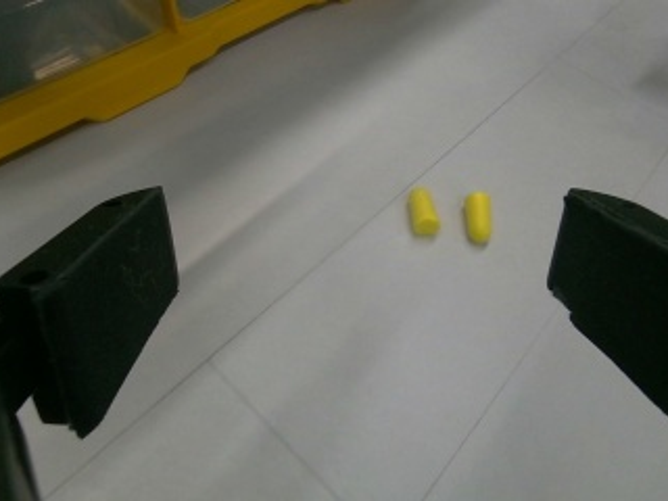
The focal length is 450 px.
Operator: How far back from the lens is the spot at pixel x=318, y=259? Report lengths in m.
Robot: roughly 0.208 meters
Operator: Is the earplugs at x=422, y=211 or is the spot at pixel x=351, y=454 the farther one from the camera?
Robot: the earplugs at x=422, y=211
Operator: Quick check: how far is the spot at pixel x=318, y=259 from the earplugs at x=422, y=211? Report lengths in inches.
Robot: roughly 2.2 inches
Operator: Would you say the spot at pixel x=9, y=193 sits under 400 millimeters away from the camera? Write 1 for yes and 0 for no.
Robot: 1
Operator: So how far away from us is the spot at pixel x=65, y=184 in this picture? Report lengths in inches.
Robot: roughly 8.5 inches
